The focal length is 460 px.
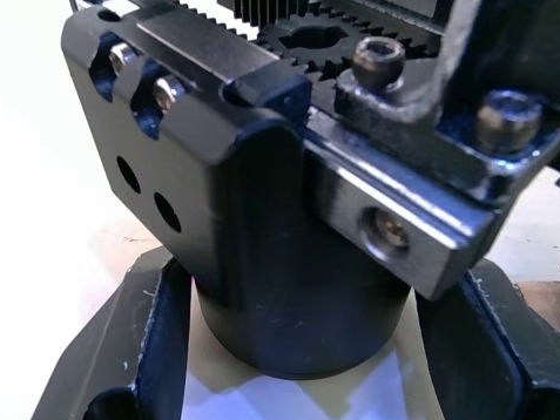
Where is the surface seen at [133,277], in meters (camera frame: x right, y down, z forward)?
(-0.023, 0.010, 0.070)

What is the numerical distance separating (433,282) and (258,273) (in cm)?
2.2

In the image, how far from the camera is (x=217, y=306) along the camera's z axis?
0.074 m

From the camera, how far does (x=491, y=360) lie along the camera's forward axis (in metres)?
0.062

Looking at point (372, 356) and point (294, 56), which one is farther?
point (372, 356)

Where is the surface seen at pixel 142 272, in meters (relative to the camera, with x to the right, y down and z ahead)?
(-0.021, 0.010, 0.071)

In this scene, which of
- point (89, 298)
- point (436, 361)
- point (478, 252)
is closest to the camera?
point (478, 252)

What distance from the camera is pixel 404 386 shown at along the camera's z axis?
3.60 inches

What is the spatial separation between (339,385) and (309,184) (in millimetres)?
52

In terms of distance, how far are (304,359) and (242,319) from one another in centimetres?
1.4

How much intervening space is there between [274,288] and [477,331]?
0.096 feet

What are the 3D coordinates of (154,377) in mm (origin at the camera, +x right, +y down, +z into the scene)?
(-17, 22, 60)

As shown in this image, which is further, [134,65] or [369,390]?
[369,390]

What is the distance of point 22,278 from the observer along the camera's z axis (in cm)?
10.3

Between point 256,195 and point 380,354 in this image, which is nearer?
point 256,195

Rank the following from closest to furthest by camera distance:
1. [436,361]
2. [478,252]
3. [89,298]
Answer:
1. [478,252]
2. [436,361]
3. [89,298]

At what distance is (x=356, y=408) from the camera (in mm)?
88

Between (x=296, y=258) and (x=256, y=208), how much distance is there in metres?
0.011

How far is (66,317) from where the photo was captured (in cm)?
9.7

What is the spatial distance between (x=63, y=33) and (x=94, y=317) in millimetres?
40

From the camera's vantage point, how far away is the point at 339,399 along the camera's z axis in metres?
0.089

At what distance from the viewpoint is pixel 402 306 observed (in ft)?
0.271

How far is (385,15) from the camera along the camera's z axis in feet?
0.223
